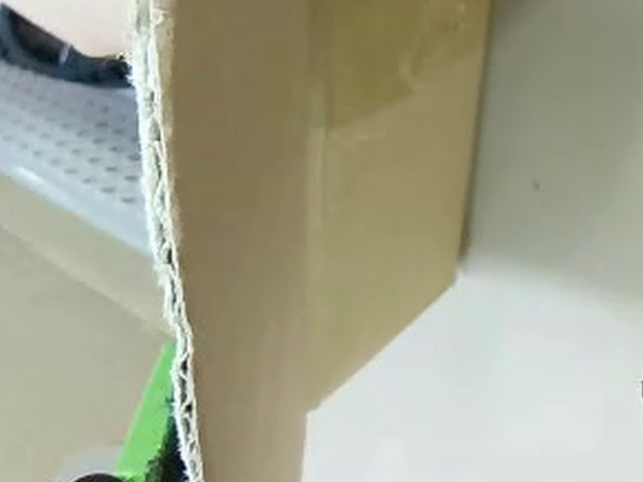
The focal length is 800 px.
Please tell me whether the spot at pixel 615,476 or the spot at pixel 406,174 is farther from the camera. The spot at pixel 615,476
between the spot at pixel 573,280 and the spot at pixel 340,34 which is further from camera The spot at pixel 573,280
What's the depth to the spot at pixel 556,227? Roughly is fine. 290 mm
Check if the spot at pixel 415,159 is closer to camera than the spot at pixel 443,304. Yes
